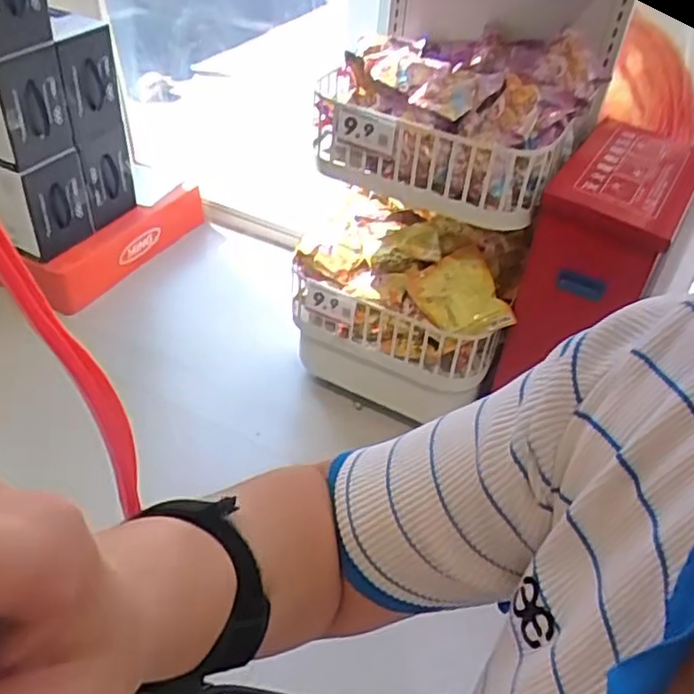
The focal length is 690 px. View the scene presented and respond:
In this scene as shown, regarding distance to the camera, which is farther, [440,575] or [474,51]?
[474,51]

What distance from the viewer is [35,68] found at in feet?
4.353

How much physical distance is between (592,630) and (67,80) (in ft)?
4.864

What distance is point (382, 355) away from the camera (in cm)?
129.7

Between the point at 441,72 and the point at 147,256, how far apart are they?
3.019 ft

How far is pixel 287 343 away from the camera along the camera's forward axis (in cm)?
169.3

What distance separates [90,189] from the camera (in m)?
1.598

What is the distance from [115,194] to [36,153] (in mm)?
276

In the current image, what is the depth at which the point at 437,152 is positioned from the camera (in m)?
1.068

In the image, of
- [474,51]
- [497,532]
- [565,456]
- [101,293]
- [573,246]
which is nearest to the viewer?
[565,456]

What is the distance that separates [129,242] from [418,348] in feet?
2.721

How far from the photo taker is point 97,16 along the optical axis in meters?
1.566

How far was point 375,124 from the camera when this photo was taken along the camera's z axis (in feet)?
3.552

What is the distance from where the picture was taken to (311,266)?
4.282 feet

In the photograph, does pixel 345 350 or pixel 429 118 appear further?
pixel 345 350

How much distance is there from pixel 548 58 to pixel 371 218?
0.437 meters

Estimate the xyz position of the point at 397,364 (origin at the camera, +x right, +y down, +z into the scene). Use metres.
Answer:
(0.093, 0.032, 1.284)

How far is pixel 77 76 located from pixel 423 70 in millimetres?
756

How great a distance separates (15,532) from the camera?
138 millimetres

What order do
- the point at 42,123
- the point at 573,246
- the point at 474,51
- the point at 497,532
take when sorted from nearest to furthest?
the point at 497,532
the point at 573,246
the point at 474,51
the point at 42,123

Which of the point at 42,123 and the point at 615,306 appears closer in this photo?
the point at 615,306

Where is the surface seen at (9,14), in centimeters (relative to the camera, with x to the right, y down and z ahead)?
(-59.8, -58.8, 123.0)

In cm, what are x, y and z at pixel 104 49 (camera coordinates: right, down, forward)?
(-53.6, -65.8, 153.5)
